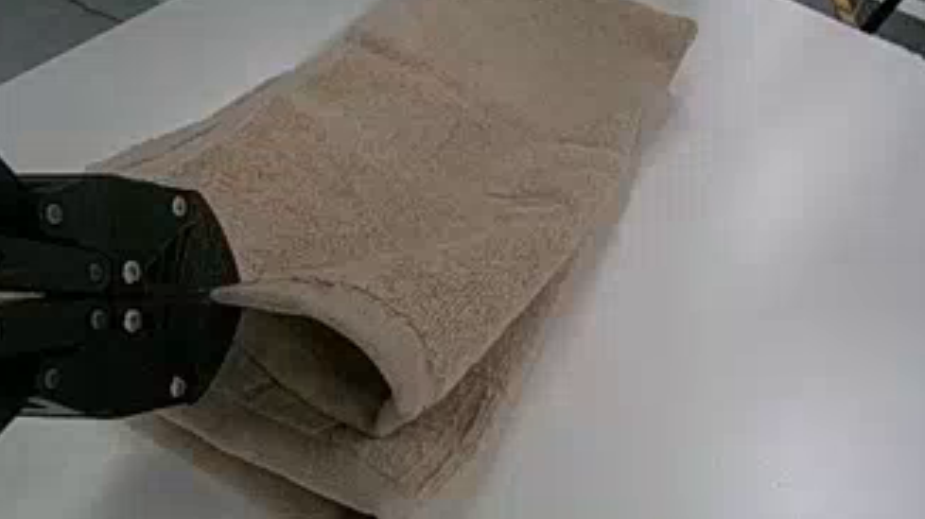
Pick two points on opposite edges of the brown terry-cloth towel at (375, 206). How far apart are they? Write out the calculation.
Physical size ≈ 17.1 cm
Edge pixels: (215, 115), (548, 305)
Size in pixels = sqrt((548 - 215)^2 + (305 - 115)^2) = 383 px
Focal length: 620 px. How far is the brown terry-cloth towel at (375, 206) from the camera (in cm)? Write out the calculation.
Distance from the camera = focal length * physical size / size in pixels = 620 * 17.1 / 383 = 27.7 cm
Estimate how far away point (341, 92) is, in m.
0.310
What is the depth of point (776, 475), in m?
0.240
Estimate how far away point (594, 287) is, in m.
0.281
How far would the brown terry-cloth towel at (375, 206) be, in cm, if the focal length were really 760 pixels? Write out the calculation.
Distance from the camera = focal length * physical size / size in pixels = 760 * 17.1 / 383 = 33.9 cm
